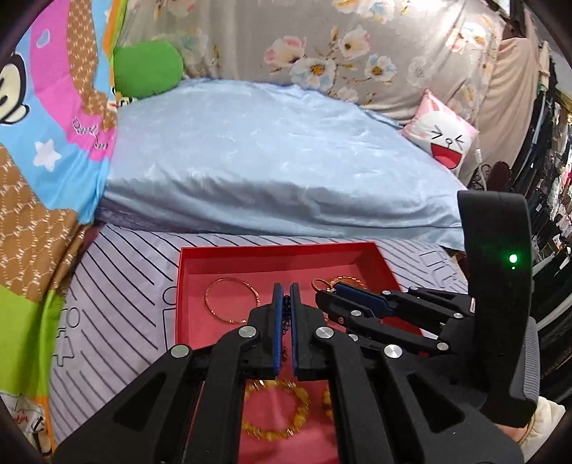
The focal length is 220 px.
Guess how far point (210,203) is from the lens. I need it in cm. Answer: It's roughly 34.4 centimetres from the lens.
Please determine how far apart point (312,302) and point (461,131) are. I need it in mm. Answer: That's roughly 1160 millimetres.
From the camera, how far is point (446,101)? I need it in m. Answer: The depth is 0.812 metres.
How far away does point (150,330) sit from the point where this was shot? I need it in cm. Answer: Close to 18.0 centimetres.
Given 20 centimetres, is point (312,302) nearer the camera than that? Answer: No
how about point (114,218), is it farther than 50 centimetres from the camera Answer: No
